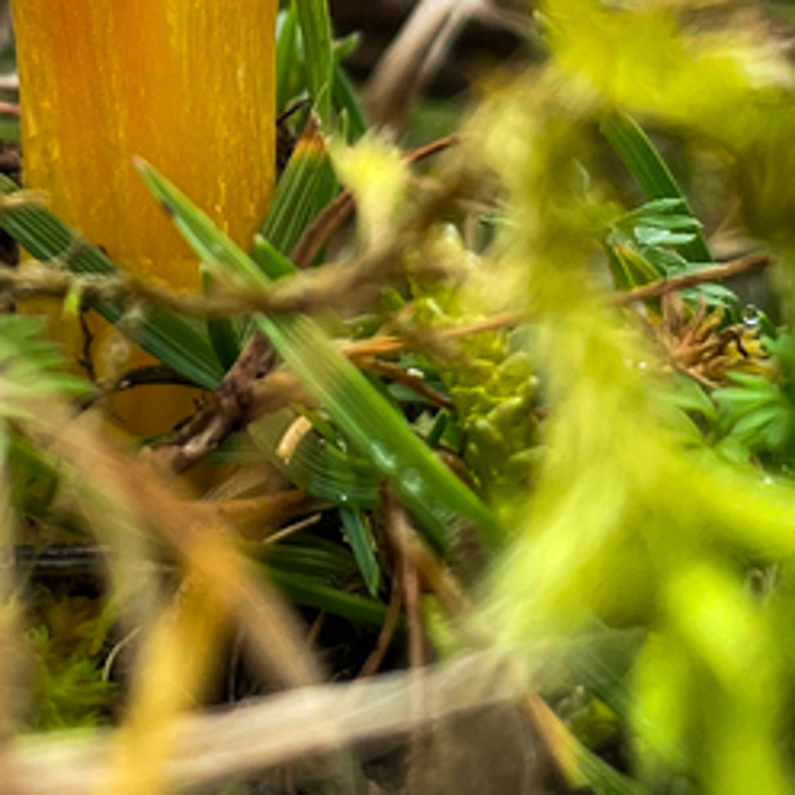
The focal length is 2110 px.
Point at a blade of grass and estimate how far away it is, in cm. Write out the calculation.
Pixel: (338, 386)
Edges: (139, 161), (492, 540)
Apparent size = √((492 - 139)² + (540 - 161)²) = 518 px
True size ≈ 2.6 cm
Depth = focal length × true size / apparent size = 2110 × 2.6 / 518 = 10.6 cm
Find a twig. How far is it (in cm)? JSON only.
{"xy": [14, 783], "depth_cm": 8.4}
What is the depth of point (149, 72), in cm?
13.2
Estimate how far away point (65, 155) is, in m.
0.13
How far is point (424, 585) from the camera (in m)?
0.11
